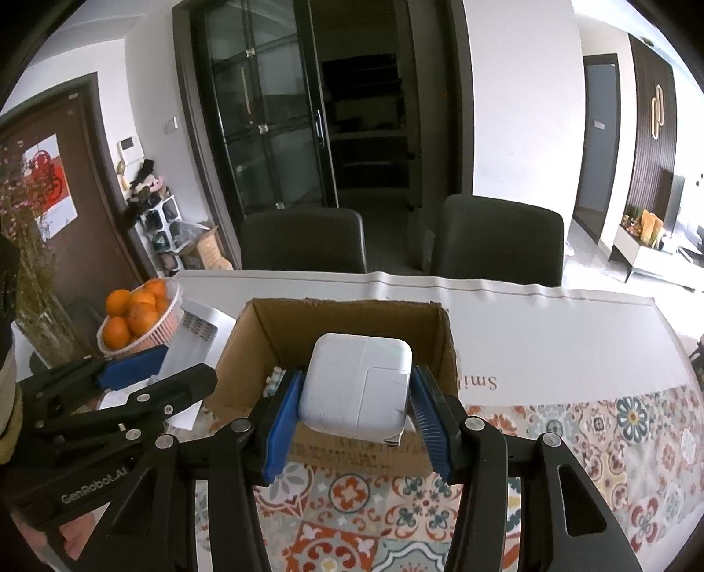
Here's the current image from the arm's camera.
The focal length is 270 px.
between the white power adapter near [358, 391] and the counter near [549, 343] which is further from camera counter
How far does the camera sit from the cardboard box near [246, 352], in meters? 0.309
Looking at the white power adapter near [358, 391], how wide is it, in meters? 0.042
